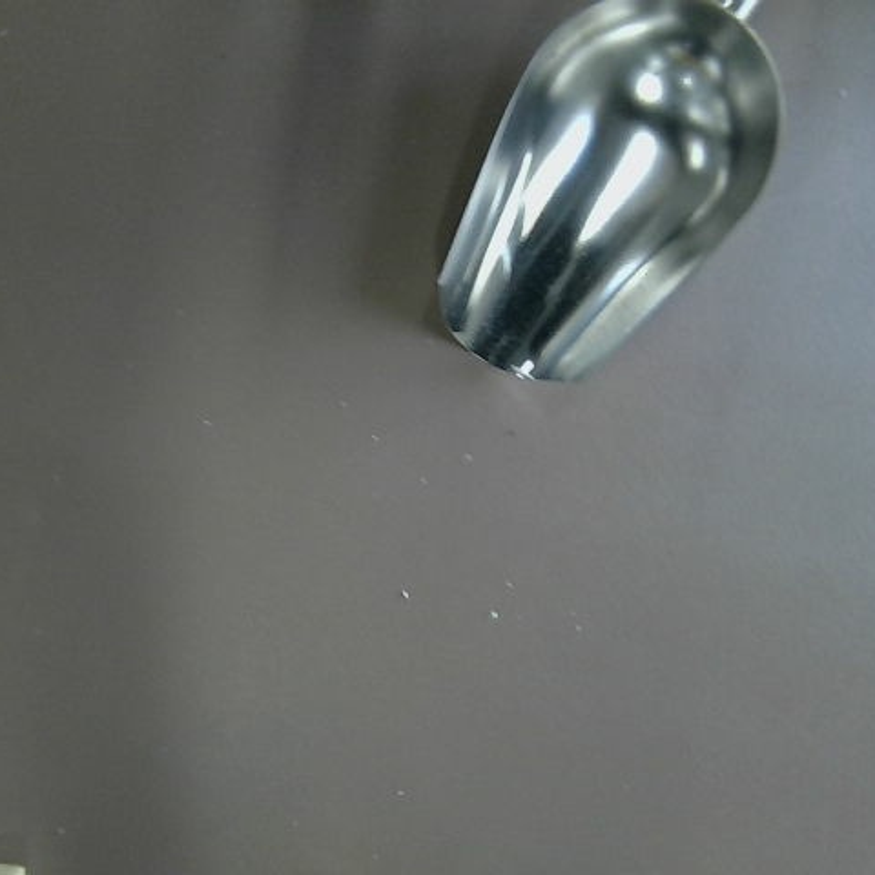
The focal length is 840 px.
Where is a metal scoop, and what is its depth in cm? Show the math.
Position in the image: (633, 144)
Edges: (501, 120), (724, 232)
Span in the image = sqrt((724 - 501)^2 + (232 - 120)^2) = 250 px
True span: about 9.4 cm
Distance from the camera = focal length * true span / span in the image = 840 * 9.4 / 250 = 31.6 cm
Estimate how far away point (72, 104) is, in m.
0.310
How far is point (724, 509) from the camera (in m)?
0.366
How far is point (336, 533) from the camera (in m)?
0.344
